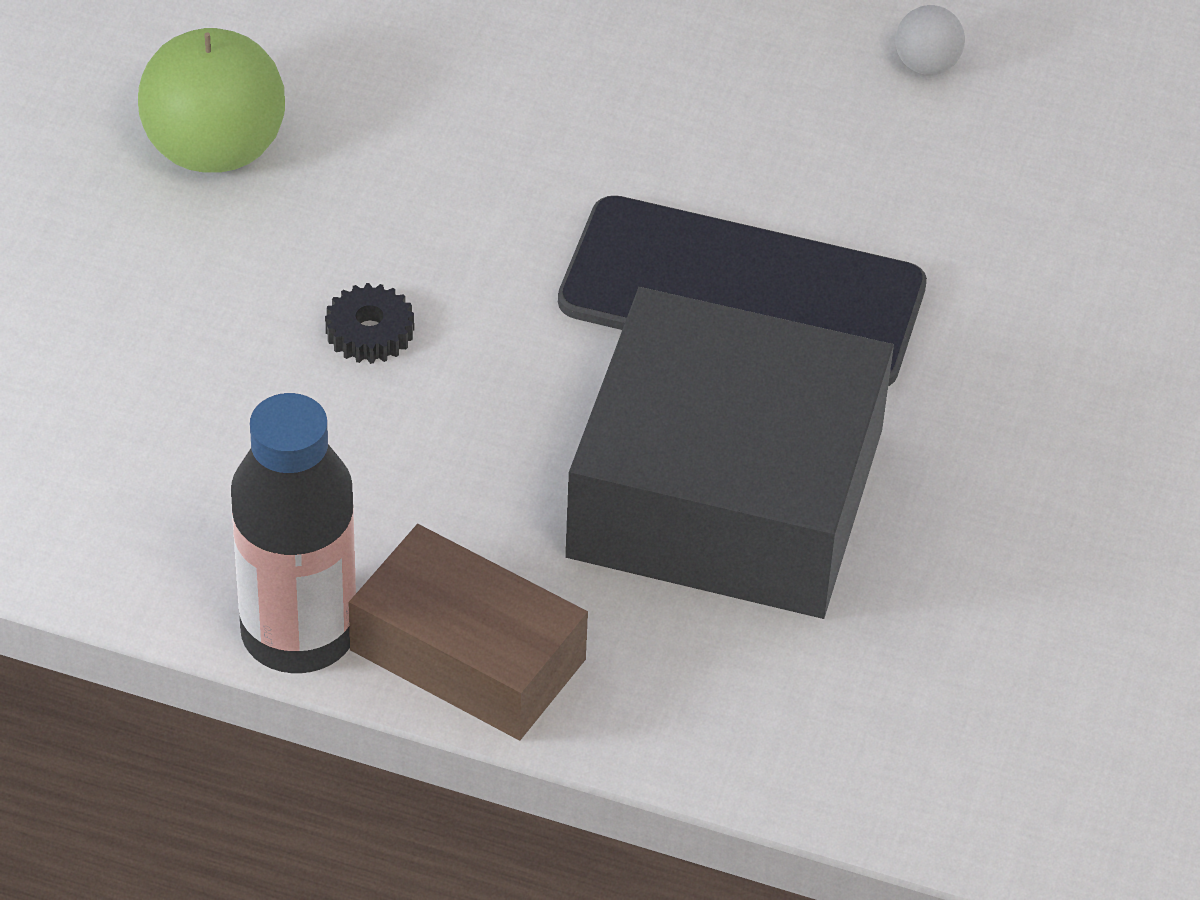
Input: Give an estimate of the distance between the gear at pixel [369, 309] and the surface at [832, 341]. Report lengths in centimeters.
Output: 21
Input: Give an estimate of the distance between the bottle at pixel [293, 538] and the block at pixel [468, 631]. Report lengths in centimeters.
Output: 9
Input: Give an estimate of the distance between the box at pixel [728, 452] and the surface at [281, 189]. Report lengths in centimeters.
Output: 29
Input: Give an estimate of the distance between the surface at [618, 395] and the surface at [540, 342]. Report lengths in centimeters.
Output: 10
Input: Give an estimate of the distance between the surface at [298, 461] and the surface at [402, 799]. Report lengths in centimeters.
Output: 114
Input: So how far away from us is the gear at pixel [369, 309] in this picture in centimeters?
Output: 164
Input: Can you tell if the bottle at pixel [293, 538] is closer to the camera than the surface at [1085, 172]? Reply YES or NO.
Output: YES.
